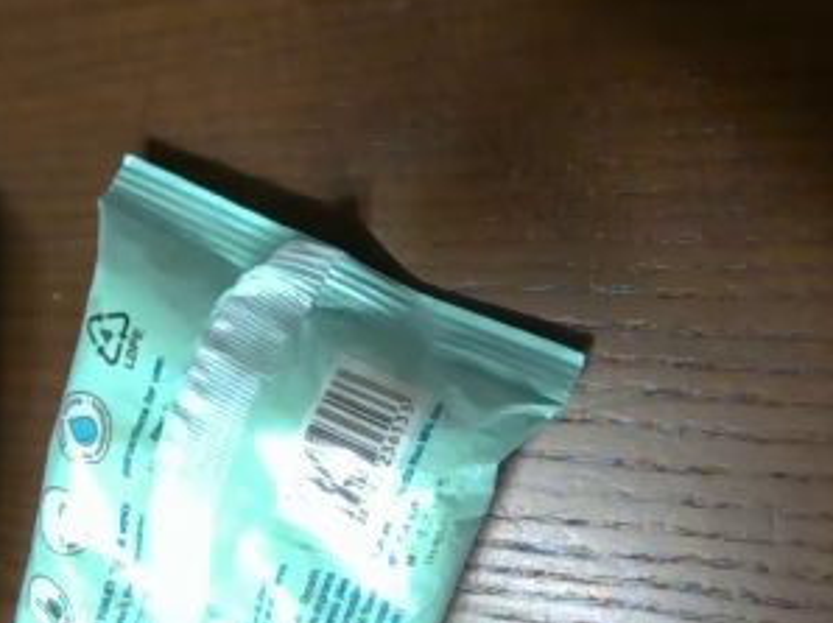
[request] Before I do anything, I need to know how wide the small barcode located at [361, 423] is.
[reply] roughly 14 mm
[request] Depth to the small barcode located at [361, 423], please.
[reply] roughly 140 mm
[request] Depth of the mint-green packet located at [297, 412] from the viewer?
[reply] roughly 143 mm
